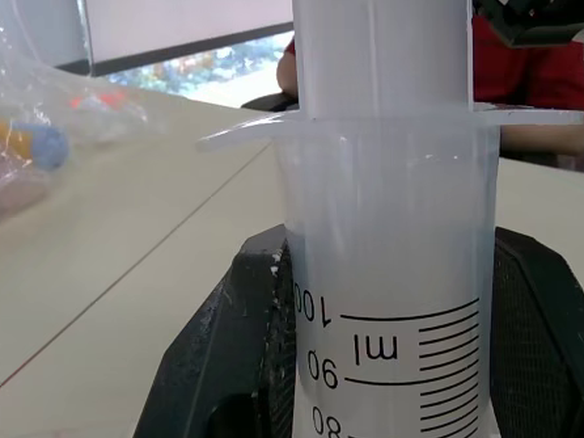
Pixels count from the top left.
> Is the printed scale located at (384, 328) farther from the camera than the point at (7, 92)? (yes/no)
no
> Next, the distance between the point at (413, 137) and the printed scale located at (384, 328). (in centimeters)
2.9
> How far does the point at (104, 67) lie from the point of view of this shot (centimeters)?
92.4
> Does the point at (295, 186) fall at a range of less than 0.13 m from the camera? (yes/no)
yes
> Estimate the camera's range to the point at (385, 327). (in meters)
0.077
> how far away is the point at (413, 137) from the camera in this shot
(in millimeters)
72
